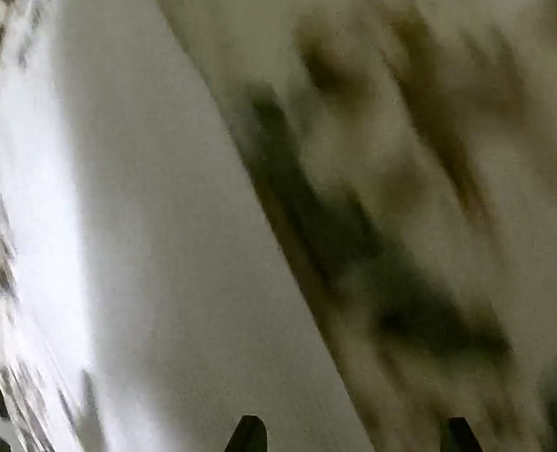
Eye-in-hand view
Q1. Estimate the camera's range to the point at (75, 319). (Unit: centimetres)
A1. About 28.7 cm.

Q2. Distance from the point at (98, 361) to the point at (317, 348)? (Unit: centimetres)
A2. Roughly 19.8 cm.

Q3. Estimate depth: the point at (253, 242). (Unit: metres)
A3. It's 0.165 m away.

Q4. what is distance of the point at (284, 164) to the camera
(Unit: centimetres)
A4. The point at (284, 164) sits about 15.6 cm away.

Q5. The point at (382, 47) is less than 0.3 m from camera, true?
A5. Yes.

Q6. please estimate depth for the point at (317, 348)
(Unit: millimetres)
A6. The camera is 146 mm from the point at (317, 348).

